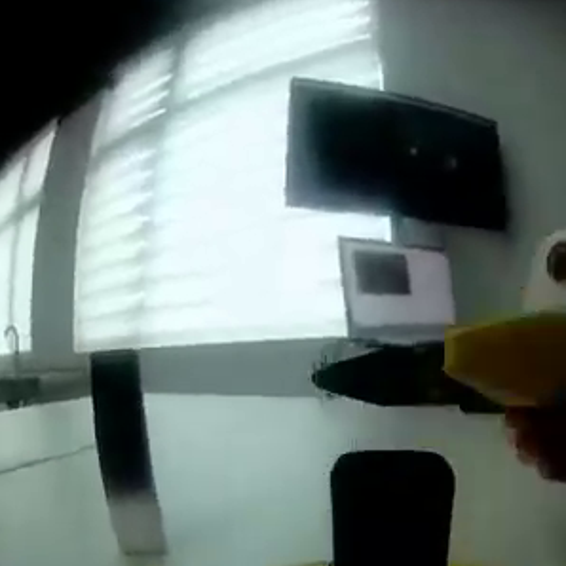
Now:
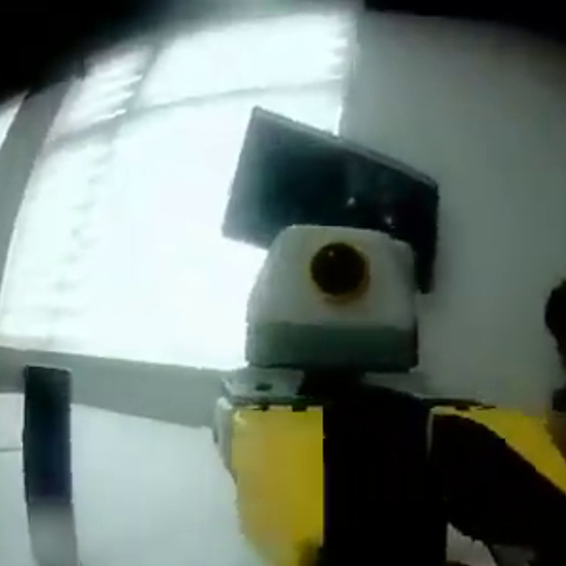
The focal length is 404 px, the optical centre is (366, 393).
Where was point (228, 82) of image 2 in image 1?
[260, 61]
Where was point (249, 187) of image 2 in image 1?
[305, 155]
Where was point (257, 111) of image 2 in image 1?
[296, 81]
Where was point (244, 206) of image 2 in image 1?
[303, 175]
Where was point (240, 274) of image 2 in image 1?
[312, 240]
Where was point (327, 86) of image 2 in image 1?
[358, 47]
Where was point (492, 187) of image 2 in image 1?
[550, 118]
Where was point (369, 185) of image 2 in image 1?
[426, 133]
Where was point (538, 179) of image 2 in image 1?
out of view
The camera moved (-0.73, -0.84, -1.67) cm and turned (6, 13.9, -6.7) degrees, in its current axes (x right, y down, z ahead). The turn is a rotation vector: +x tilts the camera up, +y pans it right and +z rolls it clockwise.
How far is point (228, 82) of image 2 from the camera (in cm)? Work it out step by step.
In image 1: (260, 61)
Lens distortion: too large to triangulate
Depth ≈ 134.7 cm
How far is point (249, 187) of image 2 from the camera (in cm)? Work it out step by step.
In image 1: (305, 155)
Lens distortion: too large to triangulate
Depth ≈ 83.5 cm
